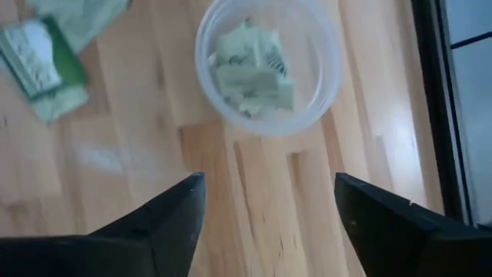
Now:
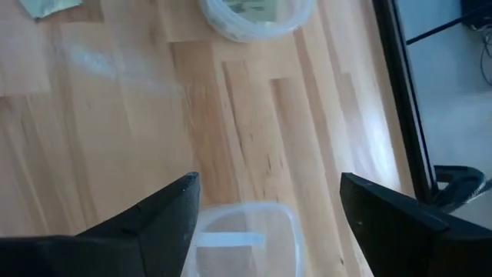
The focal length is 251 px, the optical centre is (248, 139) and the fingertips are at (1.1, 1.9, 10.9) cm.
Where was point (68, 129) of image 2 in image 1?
[78, 228]
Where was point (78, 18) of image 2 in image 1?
[87, 113]
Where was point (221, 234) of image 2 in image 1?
out of view
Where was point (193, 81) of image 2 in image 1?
[202, 165]
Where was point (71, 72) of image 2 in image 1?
[79, 171]
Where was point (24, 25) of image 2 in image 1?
[37, 130]
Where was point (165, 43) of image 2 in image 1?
[174, 128]
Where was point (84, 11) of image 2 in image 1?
[92, 105]
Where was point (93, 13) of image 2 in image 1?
[100, 106]
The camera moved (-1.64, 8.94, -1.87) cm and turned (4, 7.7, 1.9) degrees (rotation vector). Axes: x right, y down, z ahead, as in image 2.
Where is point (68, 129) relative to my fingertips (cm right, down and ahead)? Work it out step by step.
In image 1: (78, 228)
Lens distortion: small
With the camera's turn undone = (78, 228) rotated by (-4, -7.7, -1.9) degrees = (21, 267)
Disparity in y = 267 - 129 = 138 px
Pixels from centre = 267 - 139 = 128 px
Depth = (focal length · move down - pixels from centre · move ahead) / disparity = (251 · 8.94 - 128 · (-1.87)) / 138 = (2243.94 - (-239.36)) / 138 = 2483.3 / 138 = 18.0 cm
Right of the camera ≈ -13.1 cm
Down from the camera ≈ -0.7 cm
Offset = (right, down, depth) - fingertips = (-13.1, -0.7, 18.0) - (1.1, 1.9, 10.9) = (-14.2, -2.6, 7.1) cm
Would the fingertips close on that exact spot? no
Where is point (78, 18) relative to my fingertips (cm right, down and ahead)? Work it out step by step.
In image 1: (87, 113)
Lens distortion: small
With the camera's turn undone = (87, 113) rotated by (-4, -7.7, -1.9) degrees = (35, 135)
Disparity in y = 135 - 18 = 117 px
Pixels from centre = 135 - 139 = -4 px
Depth = (focal length · move down - pixels from centre · move ahead) / disparity = (251 · 8.94 - (-4) · (-1.87)) / 117 = (2243.94 - 7.48) / 117 = 2236.46 / 117 = 19.1 cm
Right of the camera ≈ -13.1 cm
Down from the camera ≈ -9.3 cm
Offset = (right, down, depth) - fingertips = (-13.1, -9.3, 19.1) - (1.1, 1.9, 10.9) = (-14.2, -11.2, 8.2) cm
Would the fingertips close on that exact spot? no
